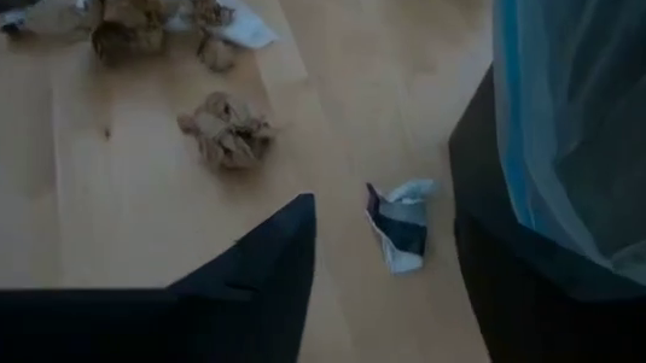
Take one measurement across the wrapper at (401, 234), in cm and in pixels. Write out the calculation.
Real span ≈ 7.1 cm
Edge pixels: (401, 185), (401, 273)
Span in the image = 273 - 185 = 88 px
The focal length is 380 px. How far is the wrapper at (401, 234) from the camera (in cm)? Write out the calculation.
Depth = focal length × real span / span in the image = 380 × 7.1 / 88 = 30.7 cm
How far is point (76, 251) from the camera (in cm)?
27.7
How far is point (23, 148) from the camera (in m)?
0.304
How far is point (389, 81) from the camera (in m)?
0.392
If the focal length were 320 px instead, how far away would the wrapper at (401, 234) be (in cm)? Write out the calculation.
Depth = focal length × real span / span in the image = 320 × 7.1 / 88 = 25.8 cm
